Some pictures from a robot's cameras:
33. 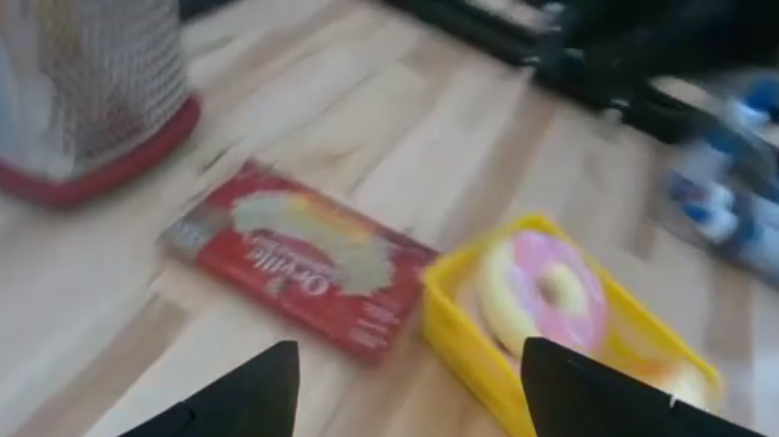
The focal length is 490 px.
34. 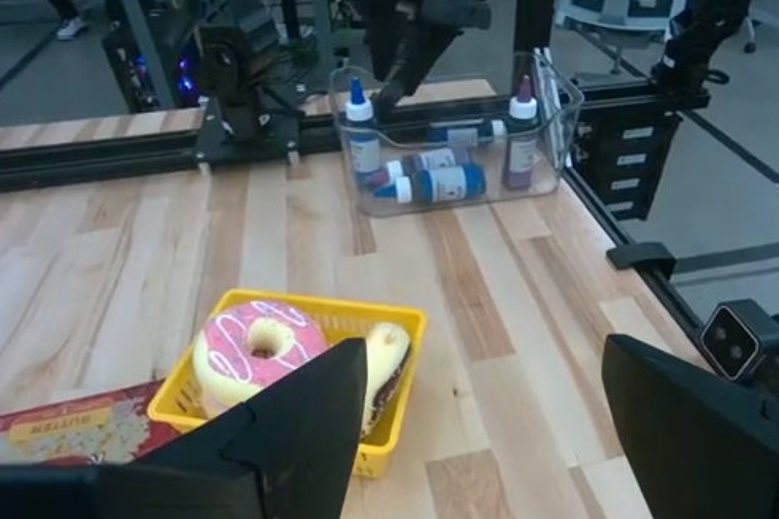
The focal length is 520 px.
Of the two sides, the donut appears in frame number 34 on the left.
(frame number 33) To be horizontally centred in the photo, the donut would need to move left.
